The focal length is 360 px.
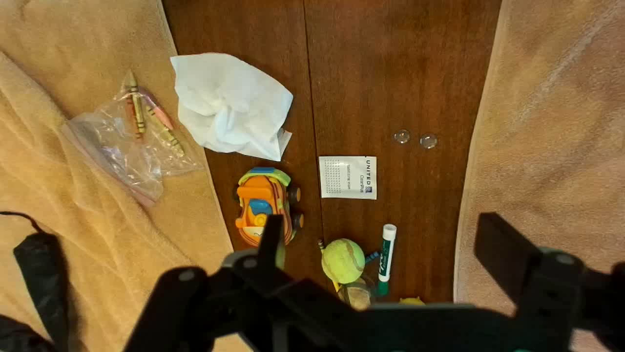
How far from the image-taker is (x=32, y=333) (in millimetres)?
792

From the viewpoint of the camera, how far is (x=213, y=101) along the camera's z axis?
47.5 cm

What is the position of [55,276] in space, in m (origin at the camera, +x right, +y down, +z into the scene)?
(-0.488, 0.185, 0.675)

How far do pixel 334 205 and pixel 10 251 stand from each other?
2.193 feet

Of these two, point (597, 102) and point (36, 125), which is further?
point (36, 125)

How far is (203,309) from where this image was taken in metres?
0.11

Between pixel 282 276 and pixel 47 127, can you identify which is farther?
pixel 47 127

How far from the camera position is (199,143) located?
1.653 ft

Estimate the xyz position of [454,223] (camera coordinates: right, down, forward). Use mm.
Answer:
(194, 62, 497)

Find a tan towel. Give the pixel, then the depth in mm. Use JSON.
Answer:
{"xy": [122, 244], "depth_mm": 636}

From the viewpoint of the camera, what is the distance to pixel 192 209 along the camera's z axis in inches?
23.04

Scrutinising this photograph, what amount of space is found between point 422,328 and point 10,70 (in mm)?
711

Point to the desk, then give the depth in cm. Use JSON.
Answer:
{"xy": [415, 63], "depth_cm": 42.7}

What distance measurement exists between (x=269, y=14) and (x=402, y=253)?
14.89 inches

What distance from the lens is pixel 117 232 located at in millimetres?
629

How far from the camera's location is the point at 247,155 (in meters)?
0.53

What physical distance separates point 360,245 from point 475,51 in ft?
1.00

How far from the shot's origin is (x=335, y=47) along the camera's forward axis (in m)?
0.44

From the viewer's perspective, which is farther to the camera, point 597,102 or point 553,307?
point 597,102
